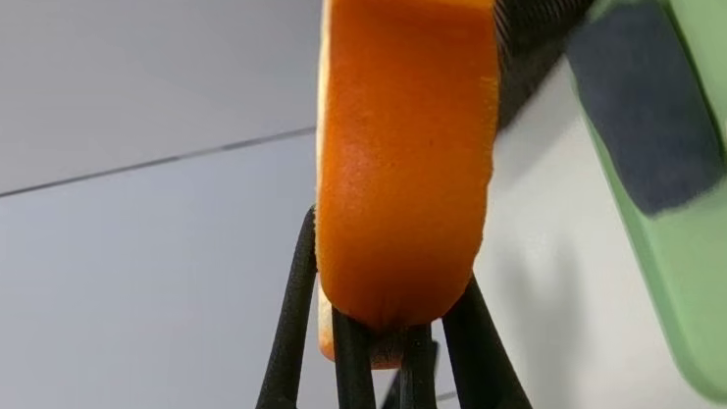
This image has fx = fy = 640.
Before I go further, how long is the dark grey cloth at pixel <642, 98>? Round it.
12 cm
